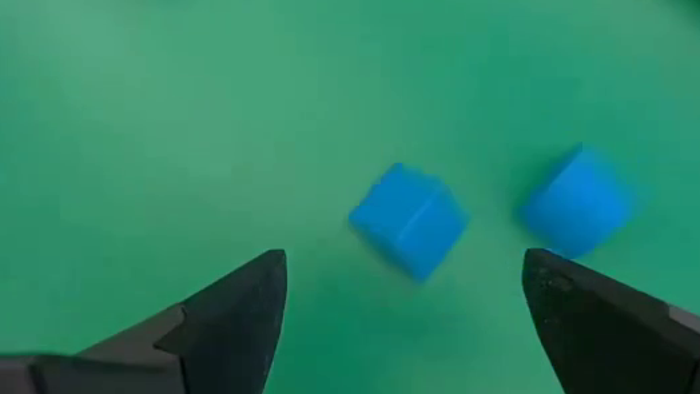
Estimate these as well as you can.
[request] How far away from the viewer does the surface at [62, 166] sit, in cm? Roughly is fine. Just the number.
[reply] 18
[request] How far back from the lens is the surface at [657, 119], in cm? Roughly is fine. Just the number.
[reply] 19
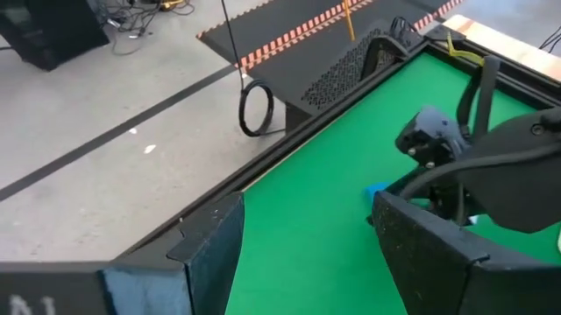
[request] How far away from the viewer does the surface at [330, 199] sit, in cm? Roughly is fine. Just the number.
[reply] 38
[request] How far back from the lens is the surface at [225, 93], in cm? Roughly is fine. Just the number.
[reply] 170
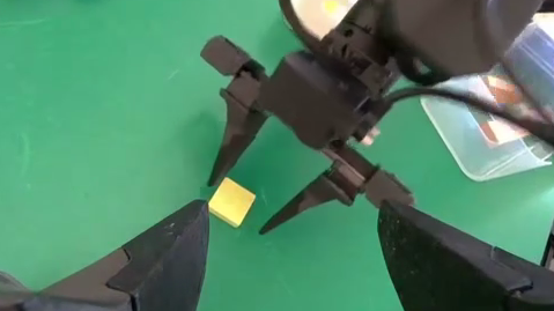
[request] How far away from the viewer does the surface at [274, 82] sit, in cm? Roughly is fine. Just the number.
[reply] 21
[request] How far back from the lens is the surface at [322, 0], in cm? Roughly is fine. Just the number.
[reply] 37
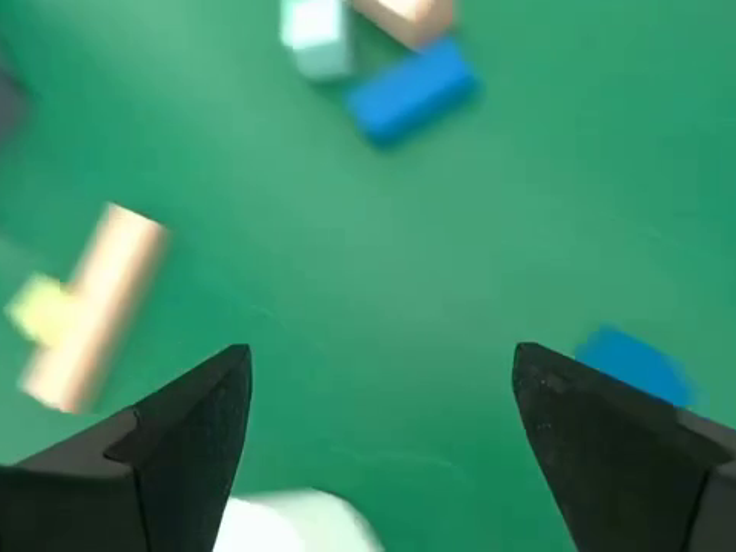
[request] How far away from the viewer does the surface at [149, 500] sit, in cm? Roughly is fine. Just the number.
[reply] 6
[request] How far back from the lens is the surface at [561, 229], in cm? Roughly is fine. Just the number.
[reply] 23
